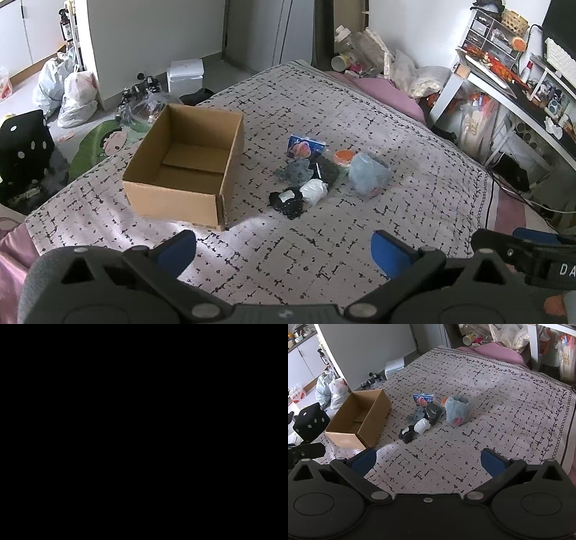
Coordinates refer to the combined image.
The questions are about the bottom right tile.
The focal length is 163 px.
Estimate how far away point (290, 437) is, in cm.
134.2
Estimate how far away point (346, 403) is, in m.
0.547
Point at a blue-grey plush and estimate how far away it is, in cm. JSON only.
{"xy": [457, 410], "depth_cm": 41.7}
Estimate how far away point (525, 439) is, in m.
0.366
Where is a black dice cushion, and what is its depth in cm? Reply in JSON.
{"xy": [311, 421], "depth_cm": 110.9}
